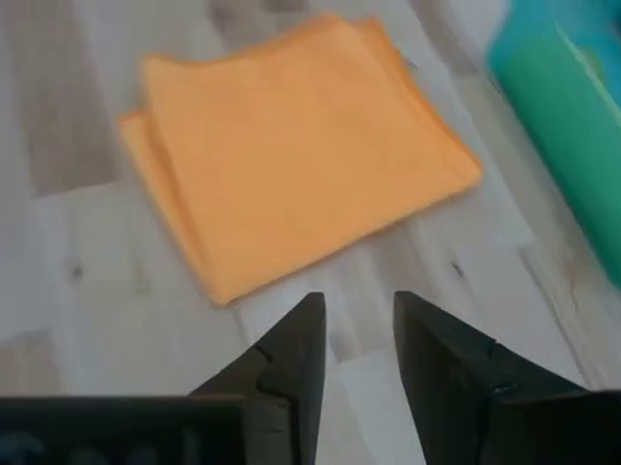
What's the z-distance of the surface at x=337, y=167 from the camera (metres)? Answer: 0.273 metres from the camera.
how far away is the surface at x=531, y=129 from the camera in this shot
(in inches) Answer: It's about 13.4 inches away.
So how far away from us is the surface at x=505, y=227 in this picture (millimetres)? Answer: That's 304 millimetres.
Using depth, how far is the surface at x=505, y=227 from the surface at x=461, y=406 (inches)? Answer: Just about 10.5 inches.
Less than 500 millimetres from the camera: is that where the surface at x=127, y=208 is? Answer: yes
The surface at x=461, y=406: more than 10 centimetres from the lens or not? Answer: no
